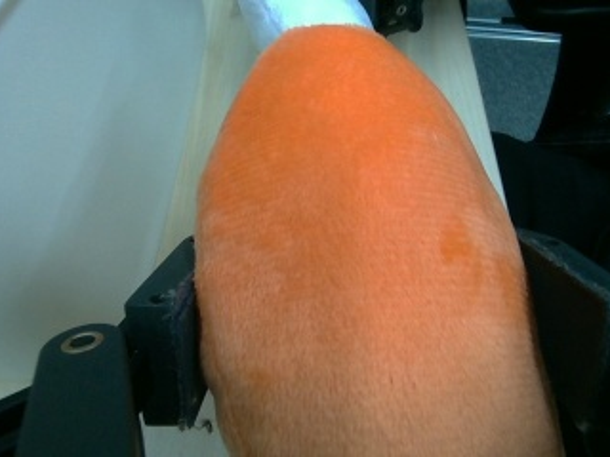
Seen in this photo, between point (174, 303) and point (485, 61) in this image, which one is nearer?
point (174, 303)

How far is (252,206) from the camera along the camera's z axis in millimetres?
74

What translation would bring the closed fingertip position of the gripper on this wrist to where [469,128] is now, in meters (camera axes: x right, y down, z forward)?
(0.092, -0.074, 0.155)

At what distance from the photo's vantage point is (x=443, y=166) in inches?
2.93

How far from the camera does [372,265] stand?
65 millimetres

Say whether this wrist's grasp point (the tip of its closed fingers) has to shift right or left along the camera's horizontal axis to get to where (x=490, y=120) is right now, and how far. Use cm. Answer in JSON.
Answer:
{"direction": "right", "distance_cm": 52.6}

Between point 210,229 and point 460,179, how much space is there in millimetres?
47

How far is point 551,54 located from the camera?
1.303 m

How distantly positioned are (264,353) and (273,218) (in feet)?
0.073

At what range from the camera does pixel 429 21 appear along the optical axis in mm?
313

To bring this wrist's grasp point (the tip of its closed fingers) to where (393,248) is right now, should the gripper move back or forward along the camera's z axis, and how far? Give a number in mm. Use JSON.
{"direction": "back", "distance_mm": 47}

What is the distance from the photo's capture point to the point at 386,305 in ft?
0.206

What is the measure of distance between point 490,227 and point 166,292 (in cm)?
5.9

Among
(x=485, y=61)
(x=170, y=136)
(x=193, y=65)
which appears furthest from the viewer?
(x=485, y=61)

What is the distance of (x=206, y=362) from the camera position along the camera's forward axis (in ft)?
0.239

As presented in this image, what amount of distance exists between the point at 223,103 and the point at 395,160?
22.2cm

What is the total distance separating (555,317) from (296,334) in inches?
1.90

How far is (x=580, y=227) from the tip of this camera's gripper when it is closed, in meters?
0.295

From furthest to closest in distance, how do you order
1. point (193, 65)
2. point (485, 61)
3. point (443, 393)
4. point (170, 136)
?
point (485, 61)
point (193, 65)
point (170, 136)
point (443, 393)

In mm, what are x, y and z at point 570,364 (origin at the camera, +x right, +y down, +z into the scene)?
(47, 24, 69)

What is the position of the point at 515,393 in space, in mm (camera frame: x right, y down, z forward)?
(33, 26, 63)

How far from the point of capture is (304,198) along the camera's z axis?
71 millimetres

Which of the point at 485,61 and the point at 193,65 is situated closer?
the point at 193,65

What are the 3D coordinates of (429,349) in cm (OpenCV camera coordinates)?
(1.9, 1.8, 6.1)

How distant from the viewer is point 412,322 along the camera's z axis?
0.062 m

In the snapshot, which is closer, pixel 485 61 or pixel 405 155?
pixel 405 155

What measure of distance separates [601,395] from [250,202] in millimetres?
67
